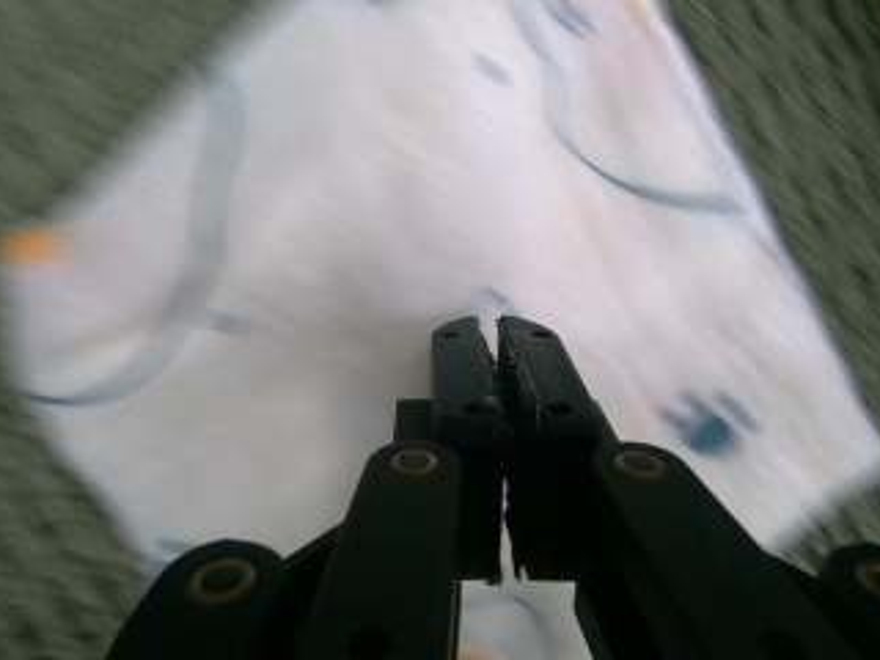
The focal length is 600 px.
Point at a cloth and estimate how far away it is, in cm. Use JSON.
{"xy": [411, 166], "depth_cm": 9.8}
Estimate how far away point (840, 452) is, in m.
0.15
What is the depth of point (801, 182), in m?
0.14
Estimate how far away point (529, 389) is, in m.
0.08
